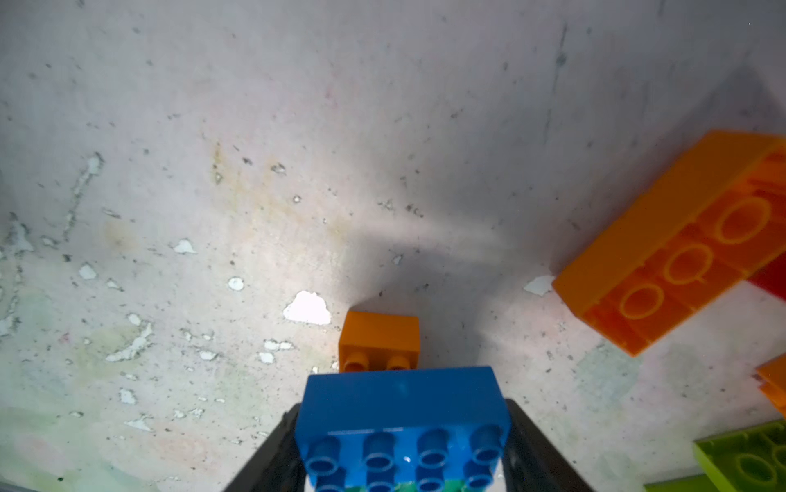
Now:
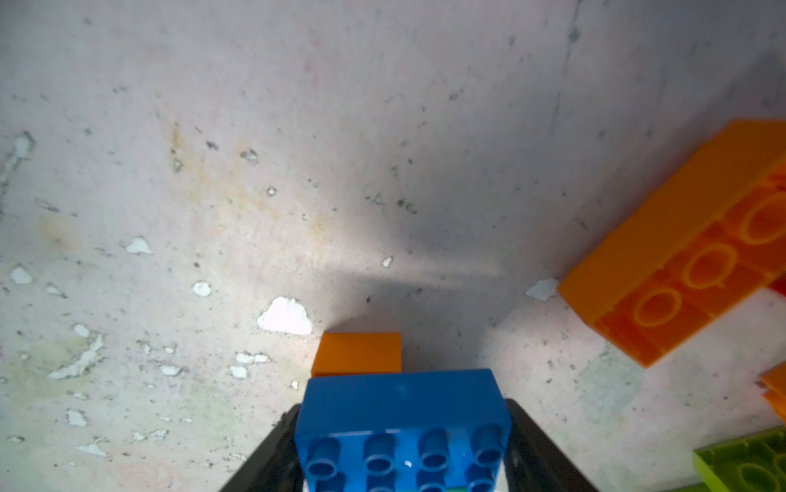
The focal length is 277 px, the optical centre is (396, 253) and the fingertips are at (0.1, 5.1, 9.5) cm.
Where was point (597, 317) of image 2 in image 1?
[586, 309]
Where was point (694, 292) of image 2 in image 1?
[675, 287]
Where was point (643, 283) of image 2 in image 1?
[626, 278]
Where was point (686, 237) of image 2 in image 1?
[665, 236]
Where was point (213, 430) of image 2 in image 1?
[243, 410]
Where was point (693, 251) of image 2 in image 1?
[672, 250]
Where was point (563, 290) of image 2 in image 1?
[556, 285]
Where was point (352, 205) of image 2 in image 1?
[366, 210]
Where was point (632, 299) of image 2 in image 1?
[617, 293]
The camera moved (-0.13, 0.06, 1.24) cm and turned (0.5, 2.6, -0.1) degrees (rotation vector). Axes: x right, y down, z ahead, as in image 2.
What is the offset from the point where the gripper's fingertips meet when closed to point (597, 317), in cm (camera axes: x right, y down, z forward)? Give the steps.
Same point in image 1: (586, 309)
Lens distortion: small
Corrected for the turn = (586, 309) rotated by (-0.5, -2.6, 0.1) degrees = (568, 310)
Disparity in x = 568 - 597 = -29 px
Pixels from centre = 568 - 396 = 172 px
Depth = (focal length · move right - pixels from centre · move ahead) / disparity = (277 · (-0.13) - 172 · 1.24) / (-29) = (-36.01 - 213.28) / (-29) = -249.29 / (-29) = 8.6 cm
Right of the camera ≈ 6.2 cm
Down from the camera ≈ 1.8 cm
Offset = (right, down, depth) - fingertips = (6.2, 1.8, 8.6) - (0.1, 5.1, 9.5) = (6.1, -3.3, -0.9) cm
Is that point where the fingertips would close? no
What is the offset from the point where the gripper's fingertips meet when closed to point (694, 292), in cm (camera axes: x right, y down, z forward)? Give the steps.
Same point in image 1: (675, 287)
Lens distortion: small
Corrected for the turn = (675, 287) rotated by (-0.5, -2.6, 0.1) degrees = (651, 288)
Disparity in x = 651 - 694 = -43 px
Pixels from centre = 651 - 396 = 255 px
Depth = (focal length · move right - pixels from centre · move ahead) / disparity = (277 · (-0.13) - 255 · 1.24) / (-43) = (-36.01 - 316.2) / (-43) = -352.21 / (-43) = 8.2 cm
Right of the camera ≈ 8.8 cm
Down from the camera ≈ 1.0 cm
Offset = (right, down, depth) - fingertips = (8.8, 1.0, 8.2) - (0.1, 5.1, 9.5) = (8.7, -4.1, -1.3) cm
Is that point where the fingertips would close? no
